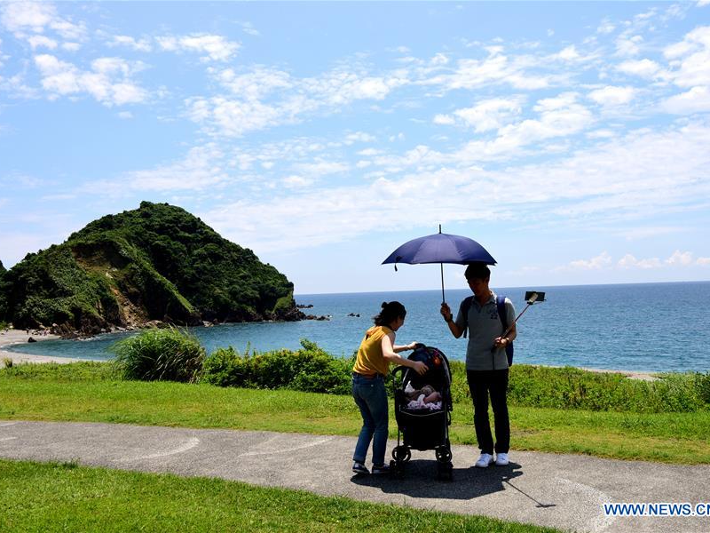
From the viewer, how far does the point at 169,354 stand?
17.9 metres

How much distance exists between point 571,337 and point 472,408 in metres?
63.3

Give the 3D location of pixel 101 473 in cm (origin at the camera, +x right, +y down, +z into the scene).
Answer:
(-300, 246, 663)

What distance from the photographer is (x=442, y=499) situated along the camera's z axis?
558cm

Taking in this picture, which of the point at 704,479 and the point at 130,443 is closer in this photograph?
the point at 704,479

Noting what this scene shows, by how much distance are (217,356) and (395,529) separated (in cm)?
1304

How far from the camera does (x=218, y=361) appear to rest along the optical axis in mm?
16778

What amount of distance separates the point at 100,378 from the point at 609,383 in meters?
15.9

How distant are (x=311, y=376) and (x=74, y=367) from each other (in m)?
14.7

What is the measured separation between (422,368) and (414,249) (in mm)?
1472

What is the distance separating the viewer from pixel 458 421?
991 centimetres

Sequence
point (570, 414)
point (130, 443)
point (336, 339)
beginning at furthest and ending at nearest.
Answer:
point (336, 339) → point (570, 414) → point (130, 443)

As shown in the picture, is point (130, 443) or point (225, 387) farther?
point (225, 387)

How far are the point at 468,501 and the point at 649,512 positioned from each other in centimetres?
160

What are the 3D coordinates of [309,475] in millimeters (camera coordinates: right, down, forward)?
(-523, 2389, 6435)

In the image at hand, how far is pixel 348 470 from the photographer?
658 cm

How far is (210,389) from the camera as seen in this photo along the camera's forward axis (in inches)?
573

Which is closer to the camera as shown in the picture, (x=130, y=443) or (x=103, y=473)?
(x=103, y=473)

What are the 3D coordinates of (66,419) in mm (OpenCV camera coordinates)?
(-5437, 2885, 10514)

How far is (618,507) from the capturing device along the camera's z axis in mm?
5245

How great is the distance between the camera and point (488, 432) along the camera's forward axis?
21.7ft

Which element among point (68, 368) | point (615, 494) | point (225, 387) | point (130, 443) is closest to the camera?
point (615, 494)

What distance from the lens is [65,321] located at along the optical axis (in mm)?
79103
